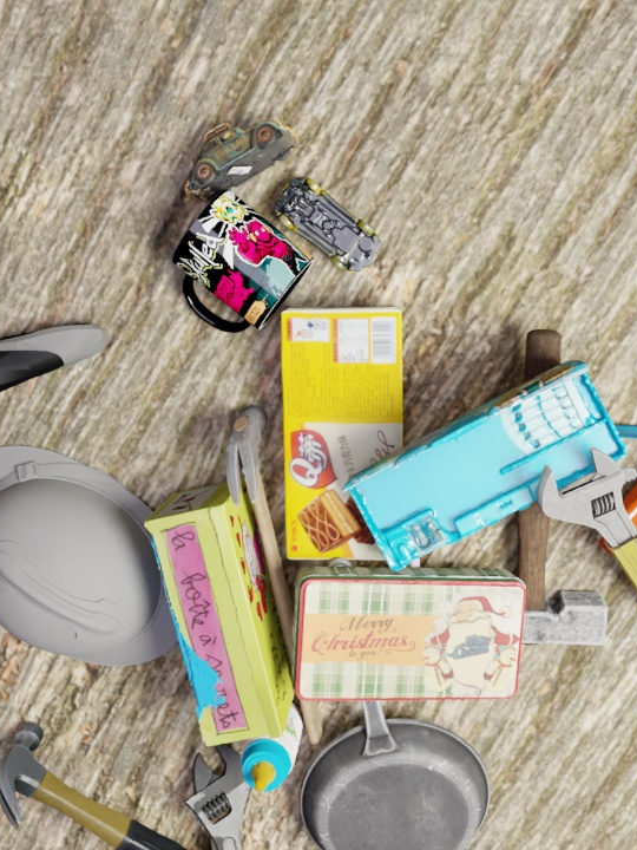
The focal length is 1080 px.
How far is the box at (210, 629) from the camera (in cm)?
100.1
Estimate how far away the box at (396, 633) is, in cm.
96.4
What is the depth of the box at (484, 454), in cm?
89.6
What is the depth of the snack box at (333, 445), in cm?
99.7
